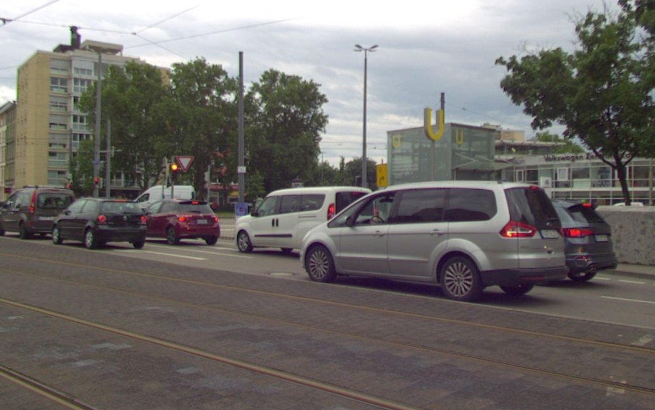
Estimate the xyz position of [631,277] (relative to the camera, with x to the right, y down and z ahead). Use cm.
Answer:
(645, 149, 1365)

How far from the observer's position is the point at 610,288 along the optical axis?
11.3 metres

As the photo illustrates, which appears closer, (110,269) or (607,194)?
(110,269)

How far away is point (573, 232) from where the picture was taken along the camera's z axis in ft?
29.8

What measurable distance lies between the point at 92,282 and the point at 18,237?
13.3 m

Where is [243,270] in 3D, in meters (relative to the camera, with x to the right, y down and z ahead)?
(-1.72, 1.30, 13.31)

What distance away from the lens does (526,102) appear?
34.8 meters

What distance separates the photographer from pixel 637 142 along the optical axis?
34524mm

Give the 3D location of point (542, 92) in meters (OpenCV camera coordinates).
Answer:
(11.46, -5.83, 33.83)

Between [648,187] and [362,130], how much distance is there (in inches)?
1312

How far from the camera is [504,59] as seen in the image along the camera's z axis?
3344cm

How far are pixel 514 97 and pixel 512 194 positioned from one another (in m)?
27.7

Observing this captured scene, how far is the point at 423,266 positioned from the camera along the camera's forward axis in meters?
9.61

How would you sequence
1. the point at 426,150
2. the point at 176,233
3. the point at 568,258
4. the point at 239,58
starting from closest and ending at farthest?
the point at 568,258, the point at 176,233, the point at 426,150, the point at 239,58

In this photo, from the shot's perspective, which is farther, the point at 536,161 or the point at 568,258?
the point at 536,161

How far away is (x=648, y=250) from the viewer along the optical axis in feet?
48.6

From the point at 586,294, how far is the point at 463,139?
1473 cm

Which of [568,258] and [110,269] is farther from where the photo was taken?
[110,269]

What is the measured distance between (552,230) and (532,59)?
31799 millimetres

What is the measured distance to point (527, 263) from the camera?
8544mm

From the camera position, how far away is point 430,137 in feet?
68.8

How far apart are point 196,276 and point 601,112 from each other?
26.4 m

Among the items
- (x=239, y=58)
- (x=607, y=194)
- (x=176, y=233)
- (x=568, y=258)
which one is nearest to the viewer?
(x=568, y=258)
